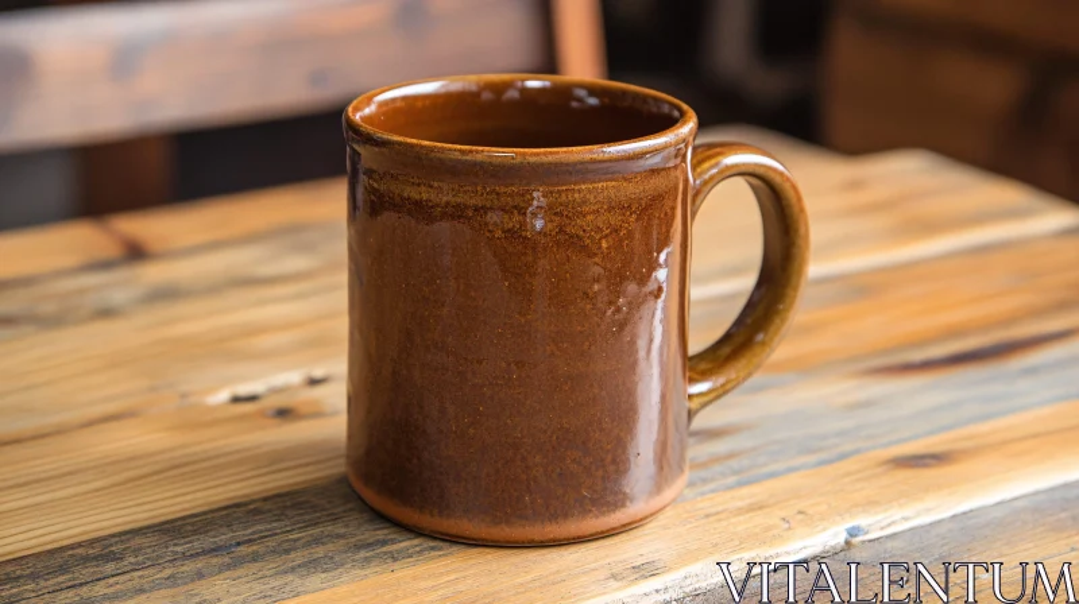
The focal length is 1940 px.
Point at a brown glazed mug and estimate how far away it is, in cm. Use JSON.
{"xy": [538, 301], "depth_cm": 45.0}
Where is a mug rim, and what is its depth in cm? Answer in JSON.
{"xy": [525, 154], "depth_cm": 43.4}
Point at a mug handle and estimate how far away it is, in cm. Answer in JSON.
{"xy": [770, 278], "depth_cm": 50.9}
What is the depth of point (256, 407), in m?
0.554
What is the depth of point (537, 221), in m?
0.443
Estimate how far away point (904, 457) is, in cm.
52.7
